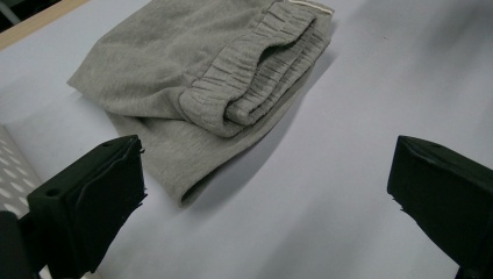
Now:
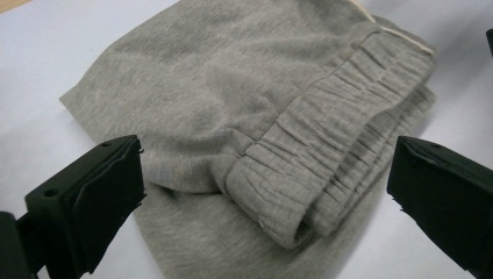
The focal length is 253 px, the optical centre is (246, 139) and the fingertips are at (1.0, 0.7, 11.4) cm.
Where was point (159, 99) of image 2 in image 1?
[134, 66]
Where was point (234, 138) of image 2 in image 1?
[184, 78]
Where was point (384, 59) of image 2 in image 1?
[284, 16]
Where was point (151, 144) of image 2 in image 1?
[131, 93]
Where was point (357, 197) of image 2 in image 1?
[272, 103]
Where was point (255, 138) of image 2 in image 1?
[199, 76]
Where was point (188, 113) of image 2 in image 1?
[154, 70]
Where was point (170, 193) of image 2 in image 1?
[147, 126]
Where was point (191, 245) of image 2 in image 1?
[165, 155]
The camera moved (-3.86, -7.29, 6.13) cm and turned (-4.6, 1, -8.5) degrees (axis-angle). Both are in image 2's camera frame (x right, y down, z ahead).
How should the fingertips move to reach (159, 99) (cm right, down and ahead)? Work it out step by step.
Same point in image 1: (134, 66)
Lens distortion: small
With the camera's turn undone = (134, 66) rotated by (4.6, -1, 8.5) degrees = (139, 26)
Disparity in y = 26 − 99 = -73 px
Pixels from centre = 26 − 139 = -113 px
Depth = (focal length × move down − pixels from centre × move ahead) / disparity = (253 × (-7.29) − (-113) × 6.13) / (-73) = (-1844.37 − (-692.69)) / (-73) = -1151.68 / (-73) = 15.8 cm
Right of the camera = (x − centre x) × depth / focal length = (159 − 246) × 15.8 / 253 = -5.4 cm
Down from the camera = (y − centre y) × depth / focal length = (99 − 139) × 15.8 / 253 = -2.5 cm
Offset = (right, down, depth) − fingertips = (-5.4, -2.5, 15.8) − (1.0, 0.7, 11.4) = (-6.4, -3.2, 4.4) cm
Would the fingertips close on that exact spot? no
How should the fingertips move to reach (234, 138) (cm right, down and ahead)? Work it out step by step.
Same point in image 1: (184, 78)
Lens distortion: small
With the camera's turn undone = (184, 78) rotated by (4.6, -1, 8.5) degrees = (189, 47)
Disparity in y = 47 − 138 = -91 px
Pixels from centre = 47 − 139 = -92 px
Depth = (focal length × move down − pixels from centre × move ahead) / disparity = (253 × (-7.29) − (-92) × 6.13) / (-91) = (-1844.37 − (-563.96)) / (-91) = -1280.41 / (-91) = 14.1 cm
Right of the camera = (x − centre x) × depth / focal length = (234 − 246) × 14.1 / 253 = -0.7 cm
Down from the camera = (y − centre y) × depth / focal length = (138 − 139) × 14.1 / 253 = -0.1 cm
Offset = (right, down, depth) − fingertips = (-0.7, -0.1, 14.1) − (1.0, 0.7, 11.4) = (-1.7, -0.8, 2.7) cm
Would the fingertips close on that exact spot? no
